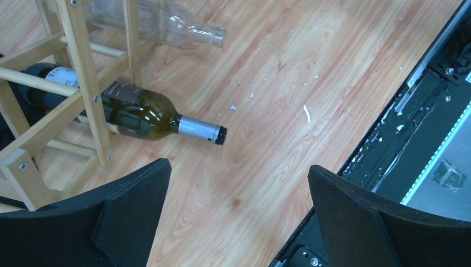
<question>Does the wine rack at (x=83, y=72) appear on the left or right relative to the tool tip?</question>
<answer>left</answer>
<question>Robot, how far forward along the gripper's pointing direction is the wine rack at (x=83, y=72) from your fingertips? A rough figure will do.</question>
<answer>0.12 metres</answer>
